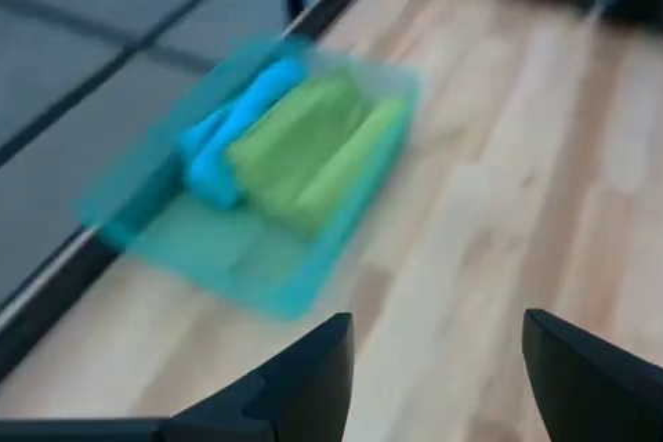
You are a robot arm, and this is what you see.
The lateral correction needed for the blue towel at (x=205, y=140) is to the left.
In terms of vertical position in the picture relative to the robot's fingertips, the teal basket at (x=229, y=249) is further up.
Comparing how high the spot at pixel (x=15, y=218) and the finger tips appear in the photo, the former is higher.
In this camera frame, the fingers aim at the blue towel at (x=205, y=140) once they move up.
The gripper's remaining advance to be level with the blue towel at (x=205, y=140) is 12.1 in.
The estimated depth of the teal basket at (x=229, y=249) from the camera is 15.2 in.
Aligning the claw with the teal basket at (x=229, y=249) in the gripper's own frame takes 6.1 in to the left and 2.9 in down.
